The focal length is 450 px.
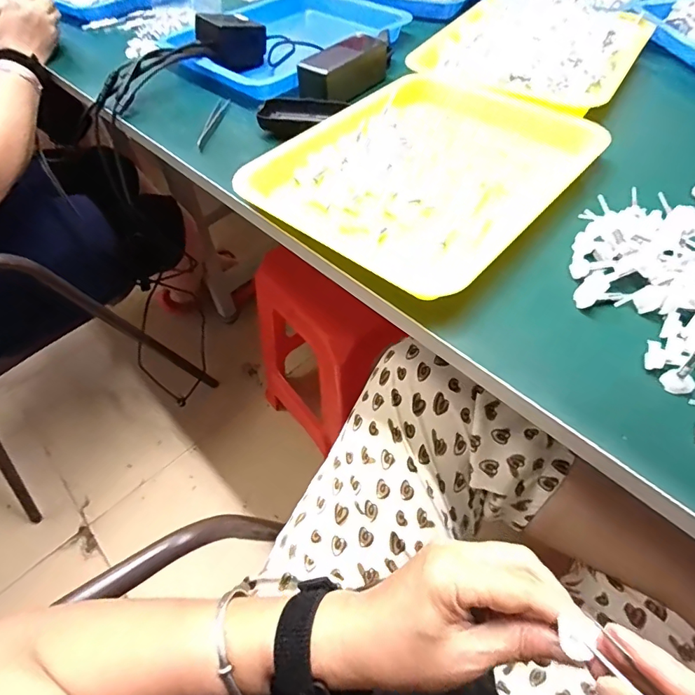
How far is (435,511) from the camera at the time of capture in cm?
43.3

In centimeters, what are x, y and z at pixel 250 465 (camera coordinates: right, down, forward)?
(-23.8, 28.9, 110.2)

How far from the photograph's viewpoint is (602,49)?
599mm

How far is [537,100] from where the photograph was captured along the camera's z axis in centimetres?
54.9

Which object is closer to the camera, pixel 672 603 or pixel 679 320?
pixel 679 320

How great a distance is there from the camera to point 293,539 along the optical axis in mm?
454

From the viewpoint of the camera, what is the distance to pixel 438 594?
9.34 inches

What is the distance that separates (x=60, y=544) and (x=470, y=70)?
1.200 m

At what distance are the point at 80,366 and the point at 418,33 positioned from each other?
1131mm

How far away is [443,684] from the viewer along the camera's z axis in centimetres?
23.1

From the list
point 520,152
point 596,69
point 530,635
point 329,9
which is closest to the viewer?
point 530,635

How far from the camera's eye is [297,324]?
79.6 centimetres

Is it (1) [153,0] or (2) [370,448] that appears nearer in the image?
(2) [370,448]

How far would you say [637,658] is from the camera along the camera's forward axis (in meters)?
0.197

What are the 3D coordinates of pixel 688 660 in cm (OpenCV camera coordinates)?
(29.2, 26.8, 38.5)

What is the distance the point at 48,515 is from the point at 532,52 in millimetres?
1280

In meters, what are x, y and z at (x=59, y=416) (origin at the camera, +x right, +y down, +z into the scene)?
(-0.761, 0.183, 1.191)

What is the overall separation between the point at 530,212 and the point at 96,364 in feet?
3.888

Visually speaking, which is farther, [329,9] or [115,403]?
[115,403]

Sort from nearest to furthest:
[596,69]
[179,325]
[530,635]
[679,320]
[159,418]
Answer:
[530,635]
[679,320]
[596,69]
[159,418]
[179,325]

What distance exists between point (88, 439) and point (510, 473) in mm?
1092

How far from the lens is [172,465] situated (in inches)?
42.80

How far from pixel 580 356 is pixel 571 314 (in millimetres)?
38
